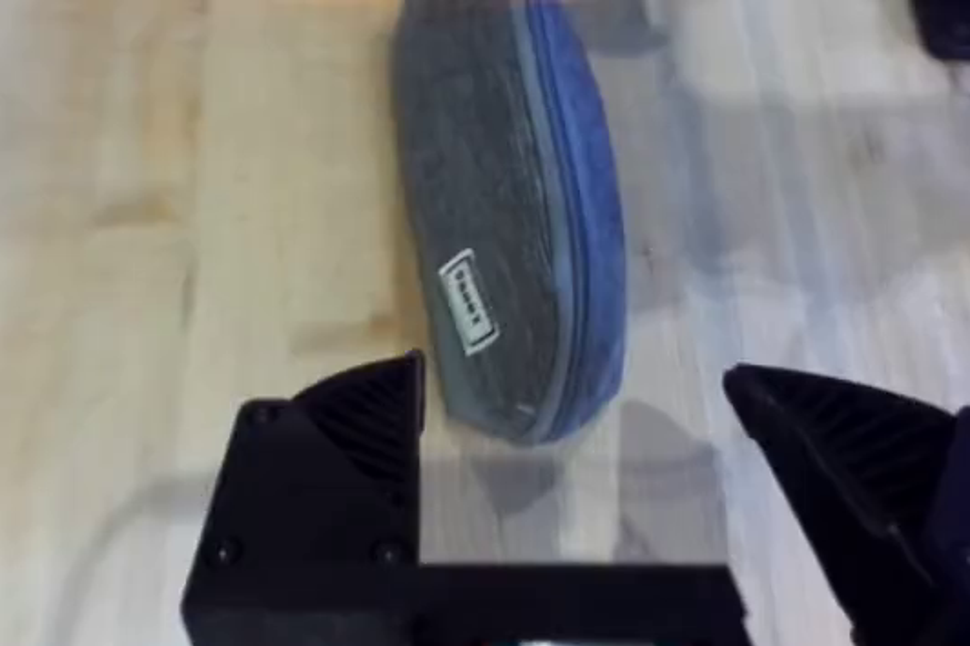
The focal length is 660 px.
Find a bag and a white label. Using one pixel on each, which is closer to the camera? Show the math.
Bag: at (509, 170), depth ~ 22.2 cm
White label: at (476, 325), depth ~ 24.5 cm
Depths: 22.2 < 24.5
Answer: bag
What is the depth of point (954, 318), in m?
0.32
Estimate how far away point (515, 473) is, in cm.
28.1
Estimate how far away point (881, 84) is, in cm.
35.4
